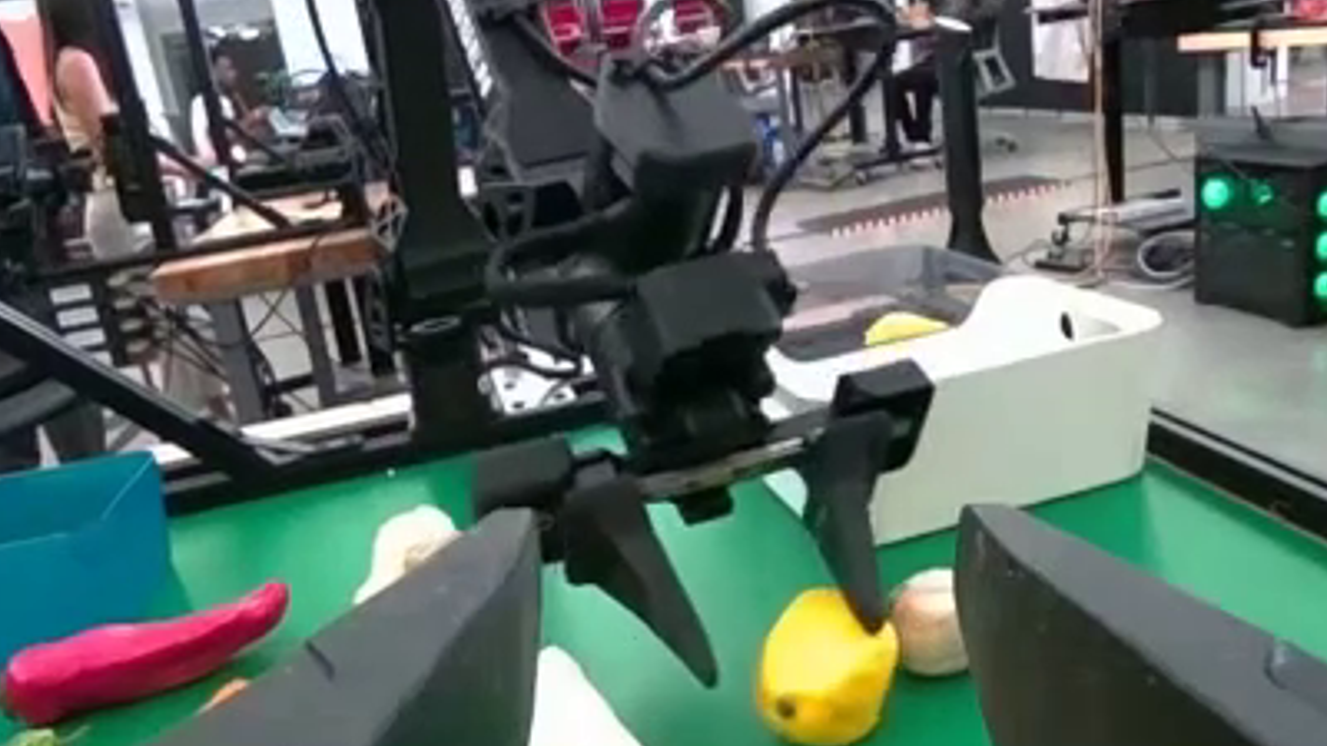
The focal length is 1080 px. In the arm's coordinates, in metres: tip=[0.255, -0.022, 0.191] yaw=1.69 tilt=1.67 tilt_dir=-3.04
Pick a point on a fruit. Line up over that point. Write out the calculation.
Fruit: at (824, 678)
Going straight down, the gripper lands: below the picture
Gap right in the picture ≈ 0.032 m
Gap up in the picture ≈ 0.240 m
Picture right, in the arm's axes = (cos(yaw), sin(yaw)) = (cos(1.69), sin(1.69)) = (-0.119, 0.993)
Picture up, in the arm's axes = (-sin(yaw), cos(yaw)) = (-0.993, -0.119)
Move = gap right * picture right + gap up * picture up = 0.032 * (-0.119, 0.993) + 0.240 * (-0.993, -0.119) = (-0.242, 0.003) m
Goal = tip + move = (0.255, -0.022) + (-0.242, 0.003) = (0.013, -0.019) m
Distance to move = sqrt((-0.242)^2 + 0.003^2) = 0.242 m
Lined up to begin with (within 0.02 m)? 0.242 >= 0.02, so no
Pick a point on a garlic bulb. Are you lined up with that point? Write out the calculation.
Garlic bulb: at (927, 621)
Going straight down, the gripper lands: below the picture
Gap right in the picture ≈ 0.077 m
Gap up in the picture ≈ 0.276 m
Picture right, in the arm's axes = (cos(yaw), sin(yaw)) = (cos(1.69), sin(1.69)) = (-0.119, 0.993)
Picture up, in the arm's axes = (-sin(yaw), cos(yaw)) = (-0.993, -0.119)
Move = gap right * picture right + gap up * picture up = 0.077 * (-0.119, 0.993) + 0.276 * (-0.993, -0.119) = (-0.283, 0.044) m
Goal = tip + move = (0.255, -0.022) + (-0.283, 0.044) = (-0.028, 0.022) m
Distance to move = sqrt((-0.283)^2 + 0.044^2) = 0.286 m
Lined up (within 0.02 m)? 0.286 >= 0.02, so no
